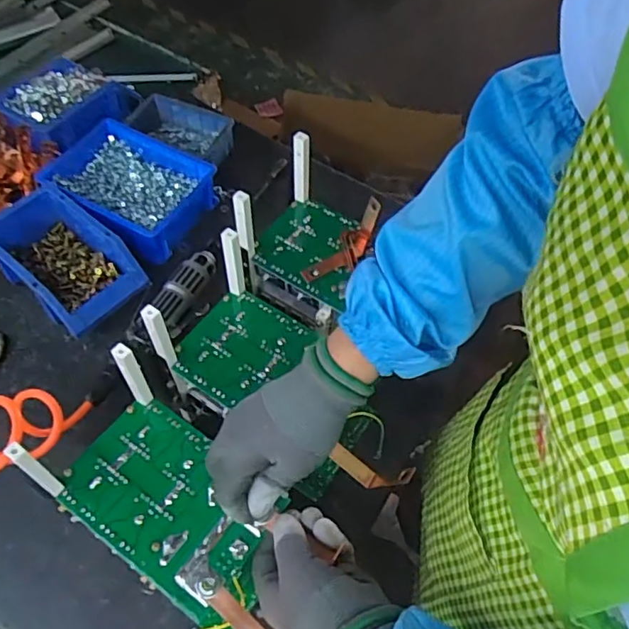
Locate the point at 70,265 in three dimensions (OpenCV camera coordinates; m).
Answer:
(-0.311, -0.062, 0.723)

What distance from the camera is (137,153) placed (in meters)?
0.816

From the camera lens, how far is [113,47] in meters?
0.974

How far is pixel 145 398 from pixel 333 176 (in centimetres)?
47.1

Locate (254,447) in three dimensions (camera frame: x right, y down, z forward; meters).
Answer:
(-0.043, 0.095, 0.400)

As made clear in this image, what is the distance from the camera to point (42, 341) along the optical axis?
678 millimetres

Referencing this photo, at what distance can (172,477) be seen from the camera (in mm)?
466

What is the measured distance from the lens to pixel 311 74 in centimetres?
211.5

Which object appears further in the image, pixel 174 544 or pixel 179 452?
pixel 179 452

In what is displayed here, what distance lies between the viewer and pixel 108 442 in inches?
18.89

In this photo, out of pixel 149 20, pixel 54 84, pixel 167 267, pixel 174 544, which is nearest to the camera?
pixel 174 544

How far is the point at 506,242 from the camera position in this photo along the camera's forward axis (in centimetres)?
35.9

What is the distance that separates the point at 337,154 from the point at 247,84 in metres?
0.754

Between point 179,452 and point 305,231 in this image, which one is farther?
point 305,231

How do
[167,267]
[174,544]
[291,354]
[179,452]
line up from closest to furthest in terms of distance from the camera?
[174,544] < [179,452] < [291,354] < [167,267]

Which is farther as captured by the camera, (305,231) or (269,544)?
(305,231)

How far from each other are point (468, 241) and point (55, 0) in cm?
102.0

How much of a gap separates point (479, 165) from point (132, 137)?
59.6 cm

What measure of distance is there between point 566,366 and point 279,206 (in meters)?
0.613

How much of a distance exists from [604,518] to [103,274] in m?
0.644

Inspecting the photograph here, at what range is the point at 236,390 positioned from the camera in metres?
0.510

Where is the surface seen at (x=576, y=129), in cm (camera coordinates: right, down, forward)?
(14.9, -10.5, 32.4)

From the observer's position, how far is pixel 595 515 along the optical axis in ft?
0.677
